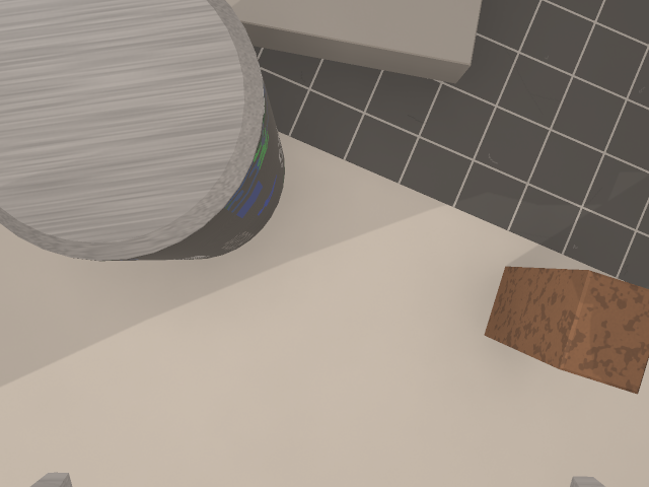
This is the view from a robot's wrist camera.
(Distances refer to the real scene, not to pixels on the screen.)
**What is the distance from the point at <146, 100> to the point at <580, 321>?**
0.13 meters

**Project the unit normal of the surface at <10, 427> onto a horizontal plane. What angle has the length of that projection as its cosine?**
90°

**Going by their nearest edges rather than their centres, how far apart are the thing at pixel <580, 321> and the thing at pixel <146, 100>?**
0.10 meters

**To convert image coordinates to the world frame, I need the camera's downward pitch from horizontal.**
88°

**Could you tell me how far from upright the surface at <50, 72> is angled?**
90°

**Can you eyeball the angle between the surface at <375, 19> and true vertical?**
90°

